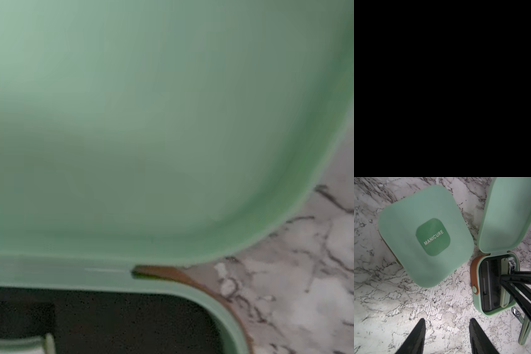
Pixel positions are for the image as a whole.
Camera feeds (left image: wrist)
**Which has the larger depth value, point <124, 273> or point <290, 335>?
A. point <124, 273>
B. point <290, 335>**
B. point <290, 335>

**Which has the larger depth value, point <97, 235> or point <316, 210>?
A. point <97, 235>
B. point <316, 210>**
B. point <316, 210>

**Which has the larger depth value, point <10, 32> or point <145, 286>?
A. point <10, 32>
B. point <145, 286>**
B. point <145, 286>

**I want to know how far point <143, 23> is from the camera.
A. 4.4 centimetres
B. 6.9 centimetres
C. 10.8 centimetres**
B. 6.9 centimetres

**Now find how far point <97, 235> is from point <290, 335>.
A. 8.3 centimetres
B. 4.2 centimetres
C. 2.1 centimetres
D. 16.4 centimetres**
A. 8.3 centimetres

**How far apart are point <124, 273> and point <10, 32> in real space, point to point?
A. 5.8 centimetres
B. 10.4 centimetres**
A. 5.8 centimetres

